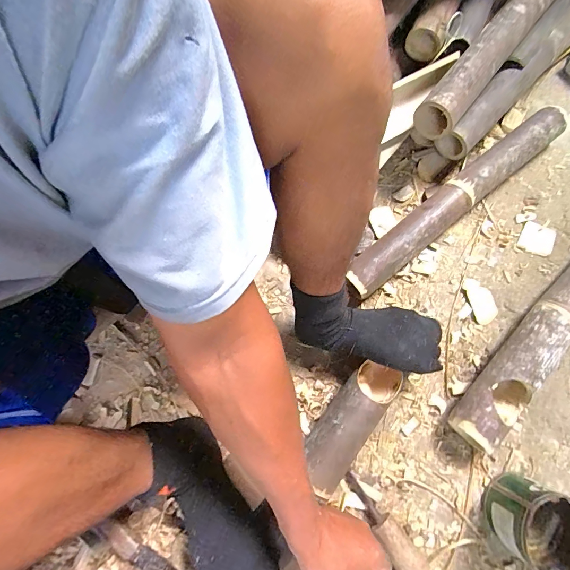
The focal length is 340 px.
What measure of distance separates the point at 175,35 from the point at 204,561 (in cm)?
51.6

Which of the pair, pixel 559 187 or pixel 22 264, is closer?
pixel 22 264

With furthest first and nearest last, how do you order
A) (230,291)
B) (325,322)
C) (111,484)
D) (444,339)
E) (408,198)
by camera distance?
(408,198)
(444,339)
(325,322)
(111,484)
(230,291)

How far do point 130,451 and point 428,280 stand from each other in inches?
19.85

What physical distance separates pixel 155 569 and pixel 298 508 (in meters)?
0.323

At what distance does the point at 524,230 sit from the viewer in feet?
1.960

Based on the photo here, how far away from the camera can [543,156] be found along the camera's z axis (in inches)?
24.69

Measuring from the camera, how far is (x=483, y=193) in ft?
1.930

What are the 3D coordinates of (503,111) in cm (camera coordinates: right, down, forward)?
(40.2, -31.8, 58.2)

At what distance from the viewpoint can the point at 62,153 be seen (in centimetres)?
14.6

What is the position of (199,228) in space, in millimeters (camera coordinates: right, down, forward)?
(-44, -30, 183)

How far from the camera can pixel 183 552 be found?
0.512 meters

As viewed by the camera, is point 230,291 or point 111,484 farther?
point 111,484

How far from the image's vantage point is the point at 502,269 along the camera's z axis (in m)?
0.584

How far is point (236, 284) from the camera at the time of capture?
0.223m

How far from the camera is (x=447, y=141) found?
1.897ft

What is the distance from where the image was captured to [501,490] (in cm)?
45.3

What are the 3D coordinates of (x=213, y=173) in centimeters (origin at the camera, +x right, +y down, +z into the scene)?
(-3.6, -5.7, 17.5)

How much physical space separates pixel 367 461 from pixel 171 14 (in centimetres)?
57.1

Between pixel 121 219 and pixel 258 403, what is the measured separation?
0.180 metres

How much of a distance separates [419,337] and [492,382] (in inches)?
5.13

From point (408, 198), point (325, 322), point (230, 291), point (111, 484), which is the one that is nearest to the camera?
point (230, 291)

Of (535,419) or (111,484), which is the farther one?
(535,419)
